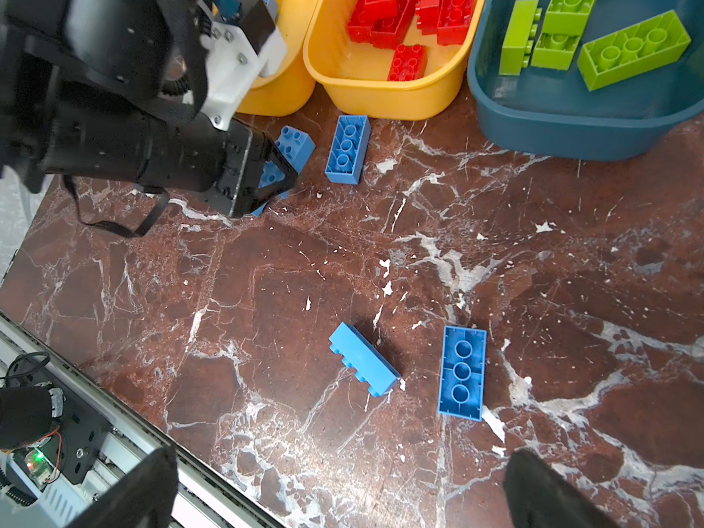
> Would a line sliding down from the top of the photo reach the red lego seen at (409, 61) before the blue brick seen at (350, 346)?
Yes.
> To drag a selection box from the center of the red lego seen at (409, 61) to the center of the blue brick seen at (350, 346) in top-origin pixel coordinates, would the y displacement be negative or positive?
Positive.
